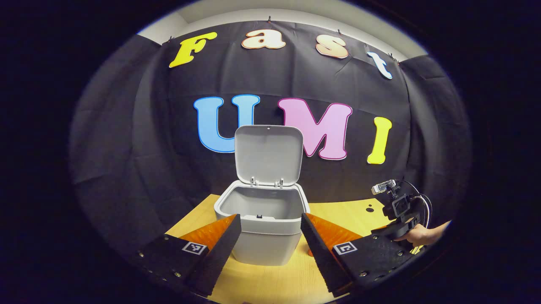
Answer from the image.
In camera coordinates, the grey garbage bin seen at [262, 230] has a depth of 22.9 cm.
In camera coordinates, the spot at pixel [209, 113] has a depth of 58.4 cm.
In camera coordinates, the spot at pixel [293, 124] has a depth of 59.7 cm.
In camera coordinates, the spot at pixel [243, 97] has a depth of 56.0 cm.
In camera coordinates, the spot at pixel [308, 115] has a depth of 57.8 cm.
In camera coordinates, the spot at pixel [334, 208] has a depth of 67.3 cm.
